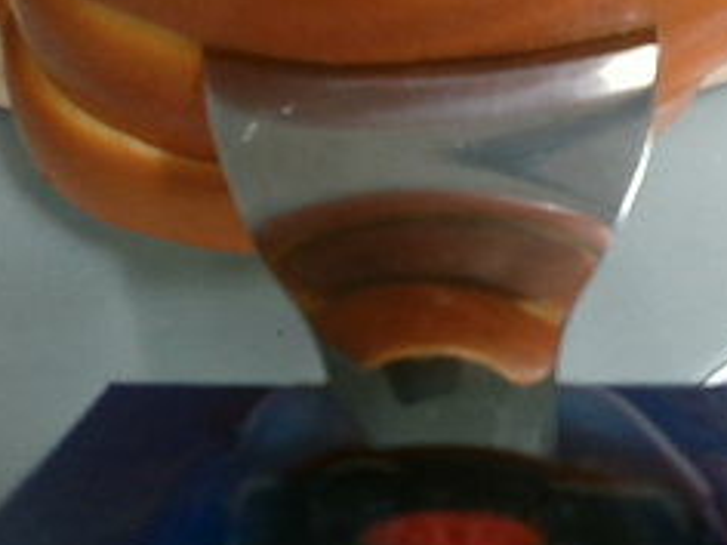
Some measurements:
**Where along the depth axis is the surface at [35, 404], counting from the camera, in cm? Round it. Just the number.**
13

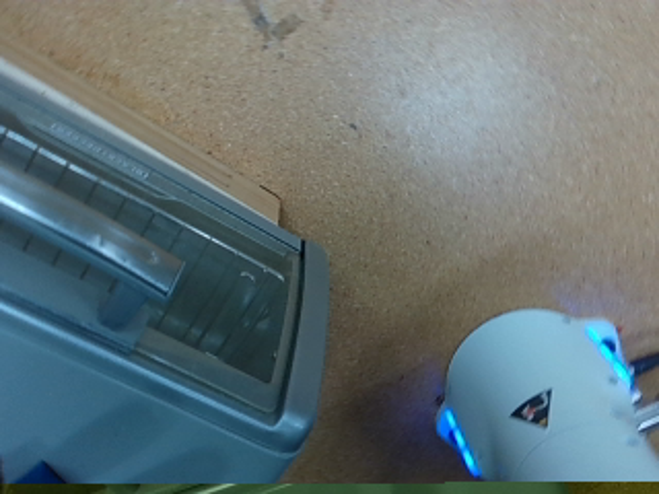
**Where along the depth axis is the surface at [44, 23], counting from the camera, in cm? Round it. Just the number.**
45

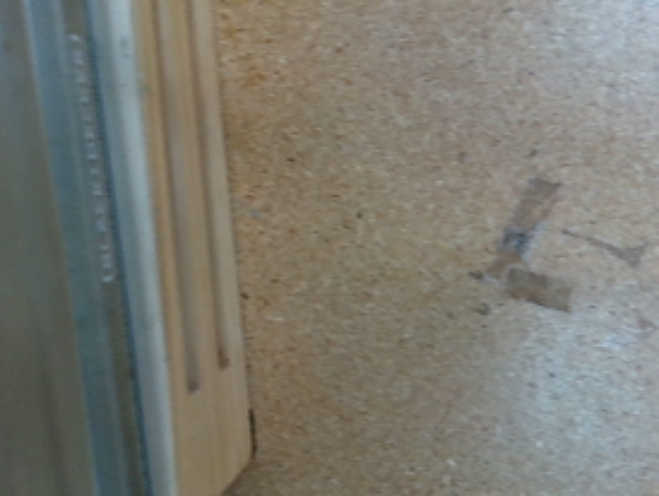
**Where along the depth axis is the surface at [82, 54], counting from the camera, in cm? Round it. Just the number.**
21

